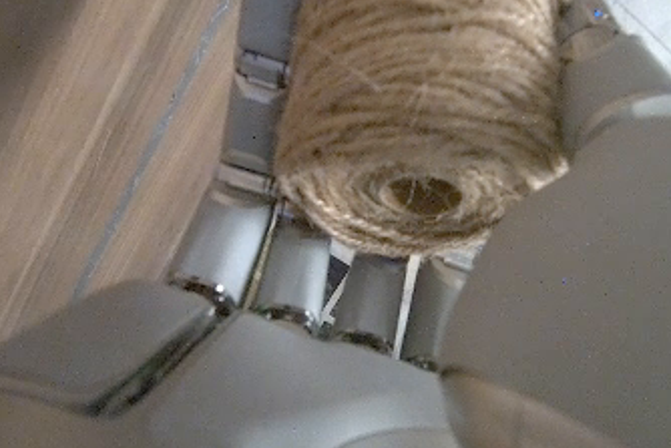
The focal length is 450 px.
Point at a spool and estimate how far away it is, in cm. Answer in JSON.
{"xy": [424, 51], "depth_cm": 8.6}
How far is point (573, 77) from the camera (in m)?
0.092
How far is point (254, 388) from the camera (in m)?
0.067
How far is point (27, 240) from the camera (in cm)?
24.6
